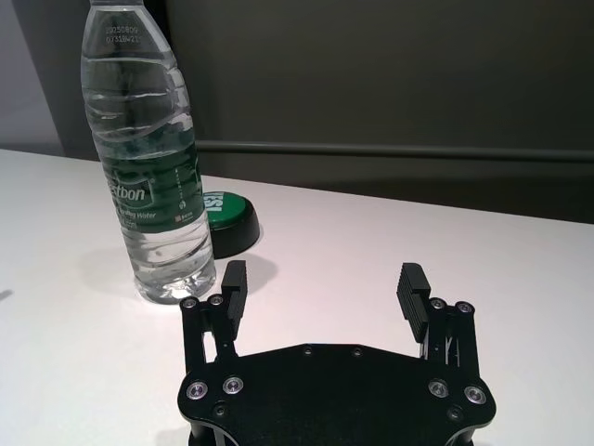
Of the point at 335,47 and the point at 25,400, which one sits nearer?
the point at 25,400

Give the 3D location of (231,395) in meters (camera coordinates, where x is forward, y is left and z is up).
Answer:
(0.100, 0.019, -0.046)

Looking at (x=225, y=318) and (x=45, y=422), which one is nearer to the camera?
(x=225, y=318)

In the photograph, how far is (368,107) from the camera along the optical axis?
2.647ft

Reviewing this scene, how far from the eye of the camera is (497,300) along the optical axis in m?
0.281

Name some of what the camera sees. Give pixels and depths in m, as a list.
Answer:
- bottle (160,195): 0.233 m

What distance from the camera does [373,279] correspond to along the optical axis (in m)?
0.306

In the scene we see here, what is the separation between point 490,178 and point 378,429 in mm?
889

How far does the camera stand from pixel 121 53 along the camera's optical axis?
0.196 metres

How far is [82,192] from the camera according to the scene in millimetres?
450

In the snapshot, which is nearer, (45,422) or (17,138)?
(45,422)

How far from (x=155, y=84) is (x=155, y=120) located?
0.066 feet

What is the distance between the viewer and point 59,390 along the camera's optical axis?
0.217 m

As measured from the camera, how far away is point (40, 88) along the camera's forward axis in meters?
0.528

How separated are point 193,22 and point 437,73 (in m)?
0.526

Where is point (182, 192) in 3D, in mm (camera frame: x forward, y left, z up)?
(241, 77, 23)

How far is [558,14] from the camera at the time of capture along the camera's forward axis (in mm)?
663

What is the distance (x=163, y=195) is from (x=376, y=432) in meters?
0.192
